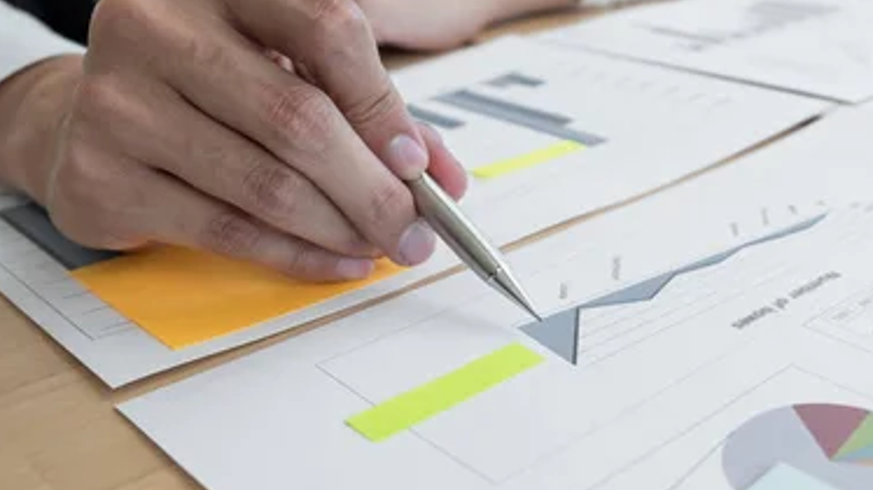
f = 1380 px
**Set the gripper width for the silver pen near (468, 241): how wide is it? Answer in a sentence.**
Measured across, the silver pen near (468, 241) comes to 0.8cm.

**depth from camera for the silver pen near (468, 241)
Answer in a sentence.**
The silver pen near (468, 241) is at a depth of 32.9cm.

